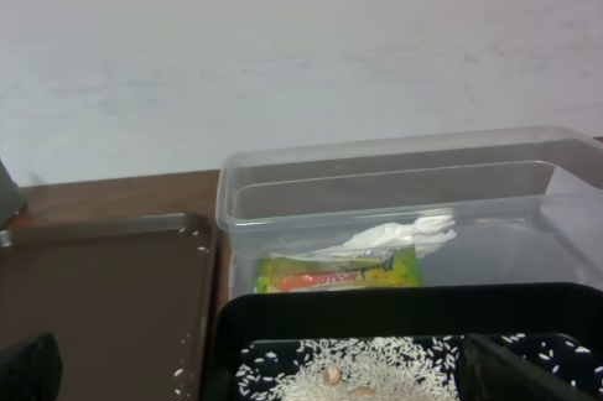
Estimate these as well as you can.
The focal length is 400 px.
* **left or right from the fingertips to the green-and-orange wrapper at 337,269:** Right
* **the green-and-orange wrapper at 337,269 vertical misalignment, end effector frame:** Down 98 mm
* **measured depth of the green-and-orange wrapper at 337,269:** 323 mm
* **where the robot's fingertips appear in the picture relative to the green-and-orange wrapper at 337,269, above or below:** Below
